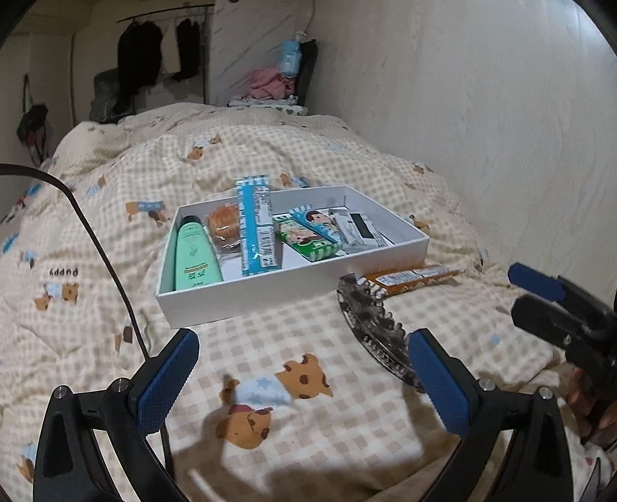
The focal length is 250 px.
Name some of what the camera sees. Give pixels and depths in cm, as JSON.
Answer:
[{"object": "checked quilt", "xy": [293, 429], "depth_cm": 11.4}, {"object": "long blue packet", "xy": [255, 226], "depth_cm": 25.1}, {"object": "green tube", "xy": [193, 256], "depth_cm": 24.3}]

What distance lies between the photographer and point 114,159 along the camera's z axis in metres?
0.594

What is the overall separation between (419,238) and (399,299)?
9.0cm

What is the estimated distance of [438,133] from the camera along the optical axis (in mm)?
657

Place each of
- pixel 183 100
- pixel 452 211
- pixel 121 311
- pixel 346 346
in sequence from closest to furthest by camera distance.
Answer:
1. pixel 346 346
2. pixel 121 311
3. pixel 452 211
4. pixel 183 100

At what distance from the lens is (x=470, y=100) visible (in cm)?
50.8

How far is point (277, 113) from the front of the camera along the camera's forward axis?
38.61 inches

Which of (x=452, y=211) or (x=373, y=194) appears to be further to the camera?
(x=452, y=211)

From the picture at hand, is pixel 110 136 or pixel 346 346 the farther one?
pixel 110 136

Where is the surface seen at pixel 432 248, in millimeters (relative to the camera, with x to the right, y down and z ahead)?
(191, -5, 354)

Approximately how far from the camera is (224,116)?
2.551 ft

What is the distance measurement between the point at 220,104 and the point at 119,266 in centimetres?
196.3

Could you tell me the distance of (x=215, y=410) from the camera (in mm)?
120

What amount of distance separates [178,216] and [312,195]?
19.9 cm

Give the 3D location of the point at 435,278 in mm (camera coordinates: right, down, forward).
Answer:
(125, 26, 224)

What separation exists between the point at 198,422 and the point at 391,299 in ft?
0.565

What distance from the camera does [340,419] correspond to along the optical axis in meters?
0.117

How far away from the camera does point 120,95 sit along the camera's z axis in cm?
139.6
